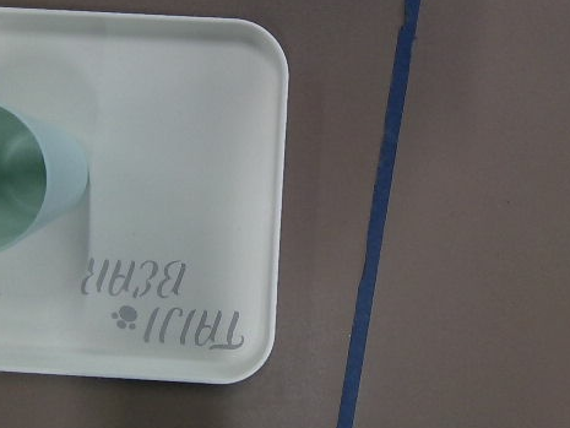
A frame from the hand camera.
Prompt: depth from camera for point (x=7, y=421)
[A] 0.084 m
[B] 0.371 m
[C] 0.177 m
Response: [B]

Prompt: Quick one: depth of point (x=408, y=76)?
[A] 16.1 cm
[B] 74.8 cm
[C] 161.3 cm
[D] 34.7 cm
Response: [D]

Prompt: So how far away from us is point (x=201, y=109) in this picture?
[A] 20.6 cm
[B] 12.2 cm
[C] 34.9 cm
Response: [C]

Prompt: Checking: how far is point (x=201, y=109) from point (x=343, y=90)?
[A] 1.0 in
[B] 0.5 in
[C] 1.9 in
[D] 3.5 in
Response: [D]

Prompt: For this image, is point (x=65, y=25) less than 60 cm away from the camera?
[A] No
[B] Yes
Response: [B]

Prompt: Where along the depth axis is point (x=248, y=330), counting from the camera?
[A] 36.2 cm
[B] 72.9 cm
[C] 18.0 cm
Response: [A]

